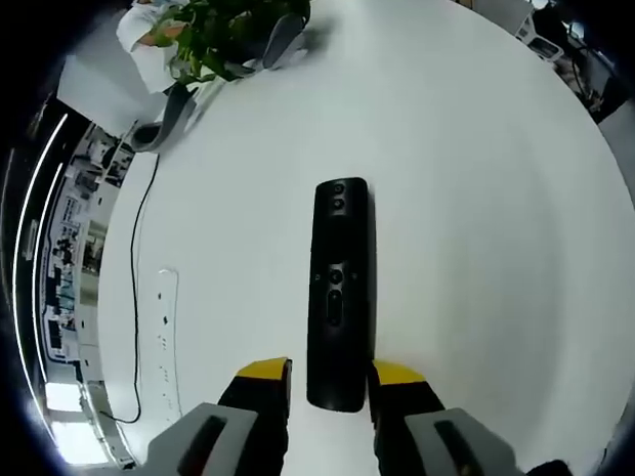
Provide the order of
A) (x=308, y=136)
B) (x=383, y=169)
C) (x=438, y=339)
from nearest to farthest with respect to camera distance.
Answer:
(x=438, y=339) → (x=383, y=169) → (x=308, y=136)

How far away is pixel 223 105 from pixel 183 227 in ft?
0.723

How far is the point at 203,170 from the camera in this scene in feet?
0.801

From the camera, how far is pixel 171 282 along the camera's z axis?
0.211 metres

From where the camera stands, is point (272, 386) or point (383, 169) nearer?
point (272, 386)

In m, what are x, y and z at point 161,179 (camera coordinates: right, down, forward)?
(-0.284, -0.110, 0.307)

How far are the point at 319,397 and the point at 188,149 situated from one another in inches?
14.56

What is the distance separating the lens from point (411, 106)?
15.9cm

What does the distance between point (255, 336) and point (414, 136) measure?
0.666 feet

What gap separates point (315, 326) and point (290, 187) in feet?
0.366

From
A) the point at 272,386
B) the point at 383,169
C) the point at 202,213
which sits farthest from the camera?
the point at 202,213

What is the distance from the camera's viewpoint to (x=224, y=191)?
21.0 cm

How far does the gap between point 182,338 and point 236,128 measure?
0.854 ft

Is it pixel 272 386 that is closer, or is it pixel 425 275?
pixel 272 386

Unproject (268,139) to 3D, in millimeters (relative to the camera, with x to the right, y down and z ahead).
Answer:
(-52, -104, 209)

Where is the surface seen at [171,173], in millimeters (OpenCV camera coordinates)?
(-245, -112, 290)

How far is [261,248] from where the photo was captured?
17.0 cm

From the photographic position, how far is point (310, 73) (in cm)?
23.1

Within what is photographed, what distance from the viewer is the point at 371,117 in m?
0.170

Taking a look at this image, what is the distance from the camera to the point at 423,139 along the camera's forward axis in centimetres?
14.6

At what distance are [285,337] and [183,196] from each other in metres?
0.228

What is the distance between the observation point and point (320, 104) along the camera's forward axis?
199 millimetres

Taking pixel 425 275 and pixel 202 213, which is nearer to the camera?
pixel 425 275
